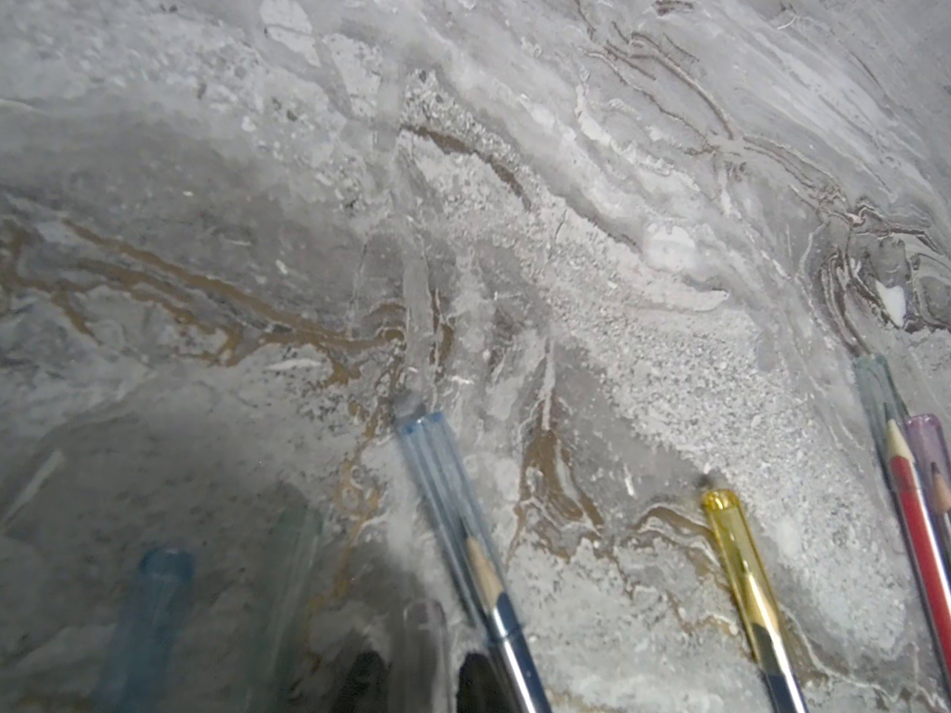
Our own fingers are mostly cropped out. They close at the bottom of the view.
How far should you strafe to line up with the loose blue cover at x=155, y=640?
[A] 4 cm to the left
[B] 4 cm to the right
[A]
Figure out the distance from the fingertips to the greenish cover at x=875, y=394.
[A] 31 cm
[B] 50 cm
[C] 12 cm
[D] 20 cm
[D]
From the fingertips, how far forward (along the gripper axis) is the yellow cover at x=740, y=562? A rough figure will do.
4 cm.
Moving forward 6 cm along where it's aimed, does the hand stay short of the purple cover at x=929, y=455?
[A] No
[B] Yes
[B]
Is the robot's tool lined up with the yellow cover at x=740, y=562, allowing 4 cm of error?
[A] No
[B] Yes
[A]
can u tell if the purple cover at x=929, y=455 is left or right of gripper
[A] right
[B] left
[A]
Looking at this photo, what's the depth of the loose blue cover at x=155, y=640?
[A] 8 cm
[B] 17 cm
[A]
